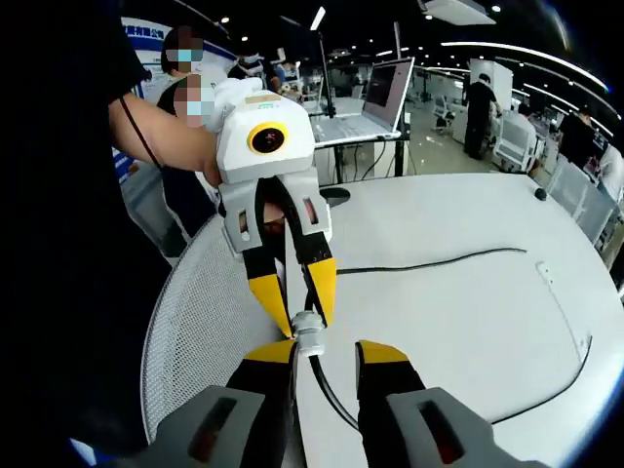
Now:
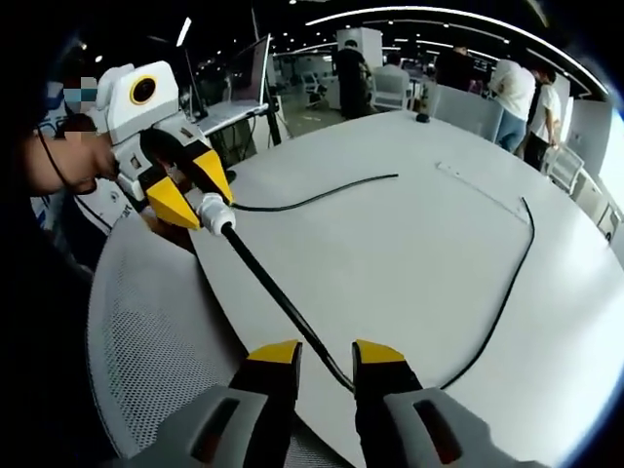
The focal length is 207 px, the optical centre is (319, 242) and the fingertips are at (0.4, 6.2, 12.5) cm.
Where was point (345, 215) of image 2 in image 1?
[437, 296]
